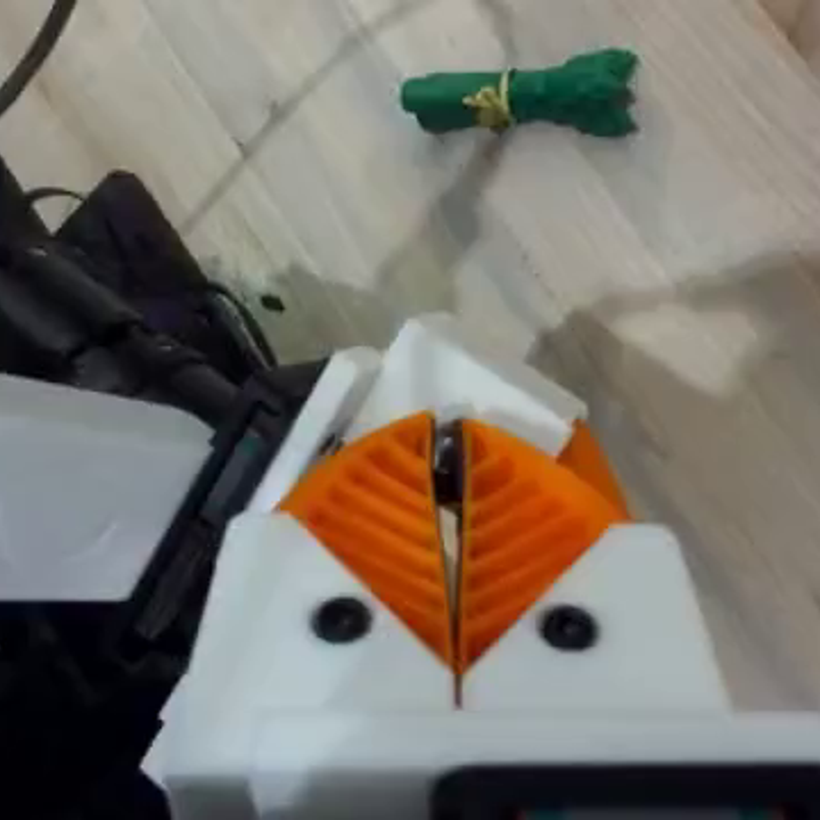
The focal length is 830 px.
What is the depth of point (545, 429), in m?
0.21
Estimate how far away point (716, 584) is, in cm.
37.9
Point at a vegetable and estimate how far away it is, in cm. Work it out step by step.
Location: (518, 99)
Opposite edges: (399, 93), (634, 93)
Apparent size = 634 - 399 = 235 px
Physical size: about 10.1 cm
Distance = focal length * physical size / apparent size = 830 * 10.1 / 235 = 35.7 cm
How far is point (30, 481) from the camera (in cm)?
20.1
